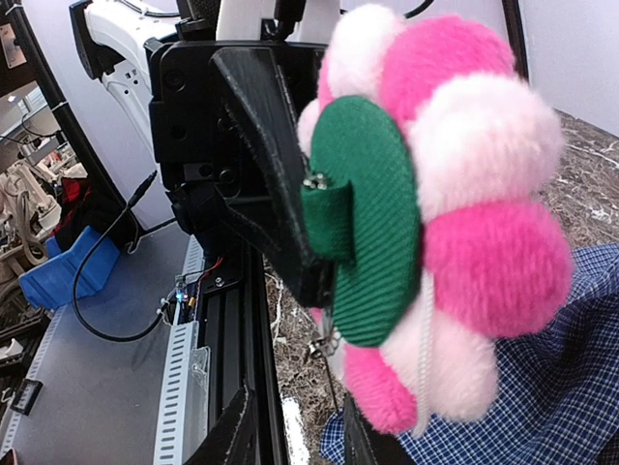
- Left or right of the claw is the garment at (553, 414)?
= right
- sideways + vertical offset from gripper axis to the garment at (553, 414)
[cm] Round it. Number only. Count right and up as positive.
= (16, -8)
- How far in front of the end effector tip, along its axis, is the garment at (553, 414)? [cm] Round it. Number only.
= 2
